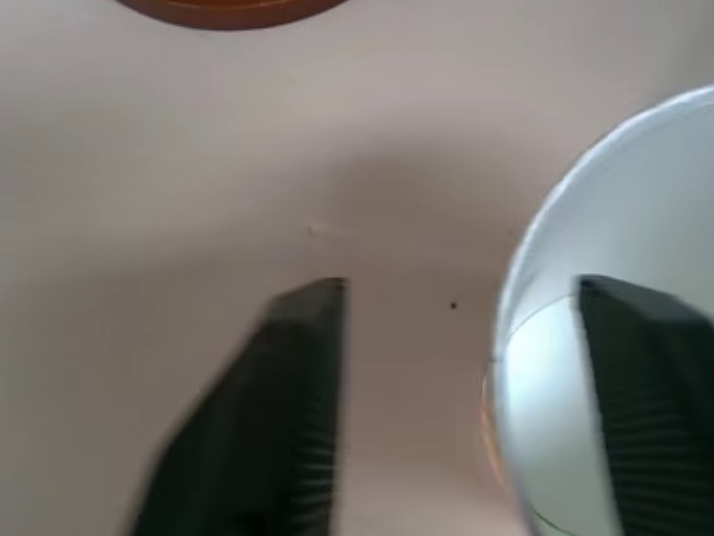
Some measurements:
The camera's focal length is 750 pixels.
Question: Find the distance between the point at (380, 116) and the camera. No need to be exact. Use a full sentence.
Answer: Measured from the camera, the point at (380, 116) is 179 millimetres away.

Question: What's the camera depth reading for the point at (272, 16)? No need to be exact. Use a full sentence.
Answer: From the look of it, the point at (272, 16) is 179 millimetres from the camera.

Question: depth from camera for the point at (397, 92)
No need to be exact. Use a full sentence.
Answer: In camera coordinates, the point at (397, 92) has a depth of 180 millimetres.

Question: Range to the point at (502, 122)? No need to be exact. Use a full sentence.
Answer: The point at (502, 122) has a depth from the camera of 178 millimetres.

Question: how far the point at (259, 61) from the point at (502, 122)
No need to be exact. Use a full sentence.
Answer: From the point at (259, 61) to the point at (502, 122) it is 61 millimetres.

